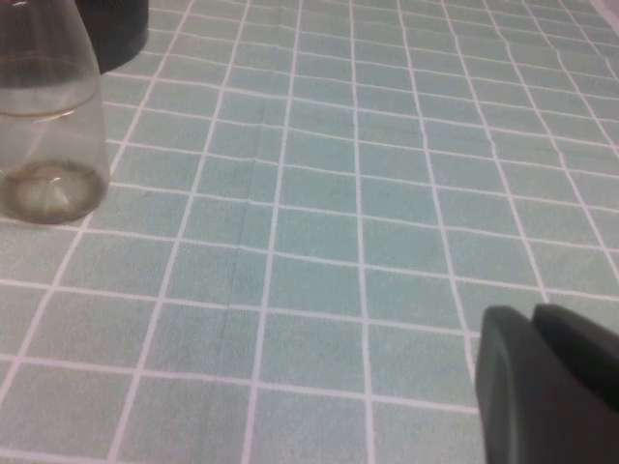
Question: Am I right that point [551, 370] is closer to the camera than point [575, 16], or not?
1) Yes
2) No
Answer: 1)

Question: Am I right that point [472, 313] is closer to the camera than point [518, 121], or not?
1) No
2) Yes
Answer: 2)

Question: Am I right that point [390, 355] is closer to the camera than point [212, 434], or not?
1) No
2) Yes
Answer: 1)

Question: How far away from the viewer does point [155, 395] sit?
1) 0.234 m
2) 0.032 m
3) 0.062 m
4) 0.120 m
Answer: 1)

